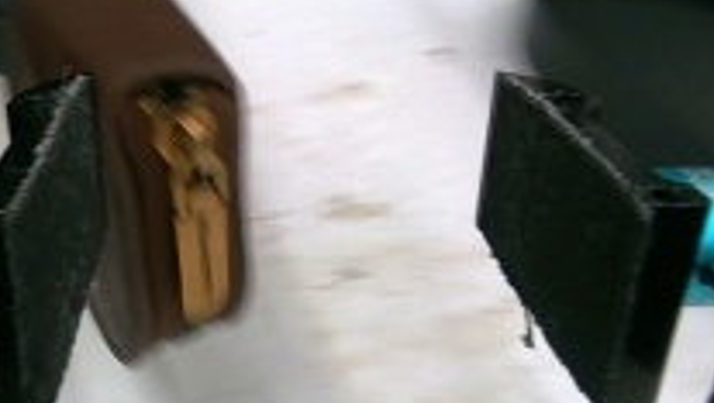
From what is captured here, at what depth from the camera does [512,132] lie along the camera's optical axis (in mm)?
113

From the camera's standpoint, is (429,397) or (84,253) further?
(429,397)

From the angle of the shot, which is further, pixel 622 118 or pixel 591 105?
pixel 622 118

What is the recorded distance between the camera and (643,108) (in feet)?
0.929

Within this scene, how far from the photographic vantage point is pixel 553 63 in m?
0.318

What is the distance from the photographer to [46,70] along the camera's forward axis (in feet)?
0.464

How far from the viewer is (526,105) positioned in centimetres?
10.7

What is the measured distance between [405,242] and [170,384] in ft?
0.303

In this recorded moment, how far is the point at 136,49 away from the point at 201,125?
0.018 metres

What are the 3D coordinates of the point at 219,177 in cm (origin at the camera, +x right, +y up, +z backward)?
(-2.3, 0.4, -12.4)

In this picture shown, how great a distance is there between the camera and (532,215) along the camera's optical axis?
0.346 feet

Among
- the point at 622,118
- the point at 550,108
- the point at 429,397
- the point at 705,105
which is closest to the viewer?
the point at 550,108

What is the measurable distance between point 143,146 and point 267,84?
20.9 cm

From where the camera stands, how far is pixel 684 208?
0.081 metres

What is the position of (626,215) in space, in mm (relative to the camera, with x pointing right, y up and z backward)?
(28, -1, -84)

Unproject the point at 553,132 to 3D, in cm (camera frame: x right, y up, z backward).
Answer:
(2.4, 0.9, -10.0)

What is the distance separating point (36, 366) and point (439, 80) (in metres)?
0.275

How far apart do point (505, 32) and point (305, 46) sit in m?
0.095

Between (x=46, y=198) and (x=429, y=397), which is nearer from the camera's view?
(x=46, y=198)

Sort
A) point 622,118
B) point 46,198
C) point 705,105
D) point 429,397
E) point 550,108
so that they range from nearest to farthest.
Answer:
point 46,198
point 550,108
point 429,397
point 622,118
point 705,105

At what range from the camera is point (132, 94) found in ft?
0.389

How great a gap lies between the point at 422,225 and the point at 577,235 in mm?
172

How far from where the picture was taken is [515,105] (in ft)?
0.364
